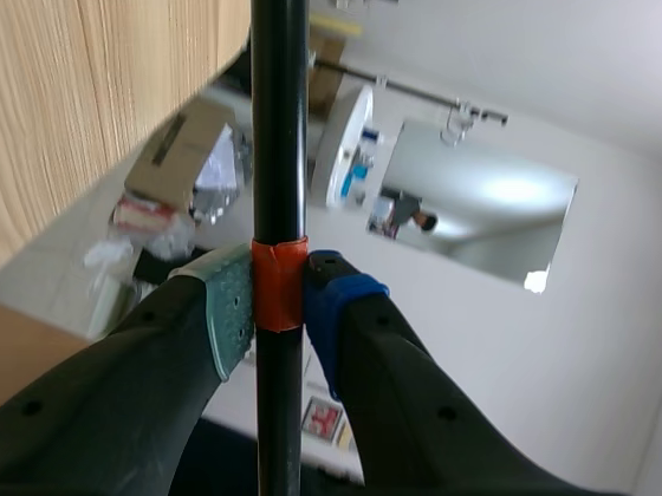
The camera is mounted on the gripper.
depth of the black rod at x=278, y=112
In meters, please. Just the number.
=> 0.10
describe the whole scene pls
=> A black two-jaw gripper, with a teal pad on one finger and blue wrapping on the other, is closed on a black rod at a band of orange-red tape. Behind it, tilted and blurry, is a room with white walls, a large mirror reflecting a person, a white shelf or basin with bottles on it, and a dark wall-mounted bar. A light wood-grain panel fills the upper left, with a cardboard box and plastic bags below it.
Please report the distance between the lens and the surface at x=620, y=149. In meters, please. Just the number.
=> 2.27
The surface at x=292, y=313 or the surface at x=563, y=389: which one is nearer the camera?
=> surface at x=292, y=313
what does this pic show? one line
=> A gripper holding a black rod by its orange-red taped section, with a cluttered white-walled room and a mirror in the background.
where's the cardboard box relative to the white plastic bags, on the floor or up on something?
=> on the floor, next to the bags
